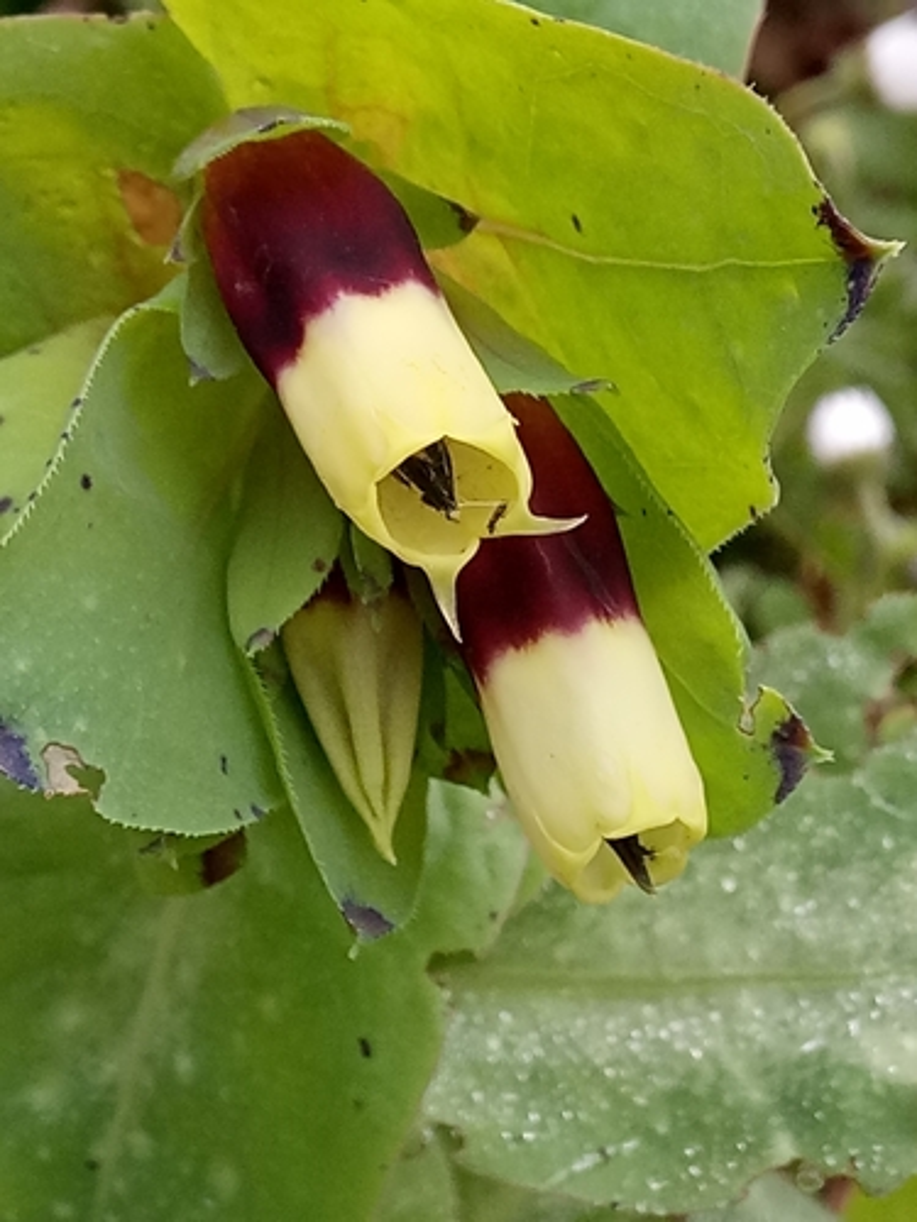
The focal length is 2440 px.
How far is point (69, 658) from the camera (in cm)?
10.9
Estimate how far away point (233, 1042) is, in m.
0.141
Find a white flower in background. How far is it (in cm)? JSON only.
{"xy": [849, 426], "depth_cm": 25.5}
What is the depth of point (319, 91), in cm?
12.0
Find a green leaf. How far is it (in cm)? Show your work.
Location: (693, 639)
Opposite edges: (580, 399), (761, 815)
Size in the image = √((761 - 580)² + (815 - 399)²) = 454 px
Physical size ≈ 2.2 cm
Depth = focal length × physical size / size in the image = 2440 × 2.2 / 454 = 11.8 cm
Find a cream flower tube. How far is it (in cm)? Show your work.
Location: (575, 685)
Opposite edges: (512, 397), (619, 885)
Size in the image = √((619 - 512)² + (885 - 397)²) = 500 px
Physical size ≈ 2.3 cm
Depth = focal length × physical size / size in the image = 2440 × 2.3 / 500 = 11.2 cm
